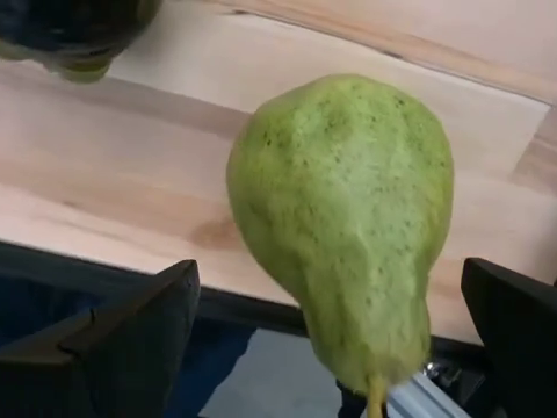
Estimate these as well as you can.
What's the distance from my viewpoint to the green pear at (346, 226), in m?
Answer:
Close to 0.094 m.
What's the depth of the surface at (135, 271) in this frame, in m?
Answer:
The camera is 0.208 m from the surface at (135, 271).
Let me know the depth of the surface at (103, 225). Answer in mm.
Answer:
Looks like 194 mm.
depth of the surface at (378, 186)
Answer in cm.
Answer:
The camera is 9.6 cm from the surface at (378, 186).
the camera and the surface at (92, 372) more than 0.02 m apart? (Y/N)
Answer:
Y
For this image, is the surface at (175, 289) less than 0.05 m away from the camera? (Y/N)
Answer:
N
